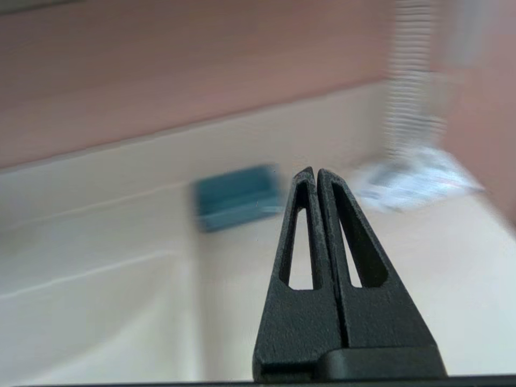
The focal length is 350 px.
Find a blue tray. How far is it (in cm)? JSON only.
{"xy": [236, 196], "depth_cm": 51.3}
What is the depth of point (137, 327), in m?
0.418
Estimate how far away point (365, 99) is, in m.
0.479
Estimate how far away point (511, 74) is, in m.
0.542
